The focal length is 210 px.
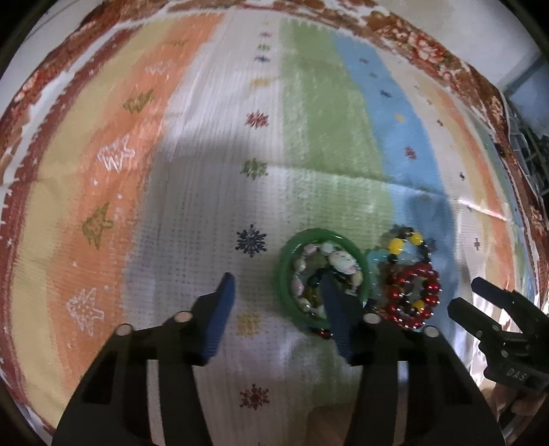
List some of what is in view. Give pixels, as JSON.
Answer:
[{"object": "dark red bead bracelet", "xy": [413, 293]}, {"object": "green bangle", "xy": [285, 264]}, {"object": "pale shell bracelet", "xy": [338, 260]}]

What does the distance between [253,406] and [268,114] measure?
9.96 inches

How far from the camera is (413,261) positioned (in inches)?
6.97

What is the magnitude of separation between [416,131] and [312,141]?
0.623 ft

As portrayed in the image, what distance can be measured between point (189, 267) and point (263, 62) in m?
0.257

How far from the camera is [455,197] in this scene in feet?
0.733

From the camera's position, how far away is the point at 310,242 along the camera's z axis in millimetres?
158

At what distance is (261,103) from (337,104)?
92 mm

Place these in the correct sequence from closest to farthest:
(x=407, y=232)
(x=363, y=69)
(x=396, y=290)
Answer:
(x=396, y=290), (x=407, y=232), (x=363, y=69)

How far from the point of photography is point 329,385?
130 mm

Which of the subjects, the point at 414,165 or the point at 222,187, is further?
the point at 414,165

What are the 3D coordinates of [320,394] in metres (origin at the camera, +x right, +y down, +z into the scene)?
(0.033, 0.134, 0.127)

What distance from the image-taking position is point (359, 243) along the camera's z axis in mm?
169

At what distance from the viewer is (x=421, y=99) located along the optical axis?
0.291 meters

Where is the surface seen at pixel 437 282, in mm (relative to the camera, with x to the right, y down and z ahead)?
(159, 56, 161)

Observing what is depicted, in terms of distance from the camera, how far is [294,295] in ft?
0.472

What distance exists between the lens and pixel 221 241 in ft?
0.472

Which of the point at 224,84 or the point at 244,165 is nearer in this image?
the point at 244,165
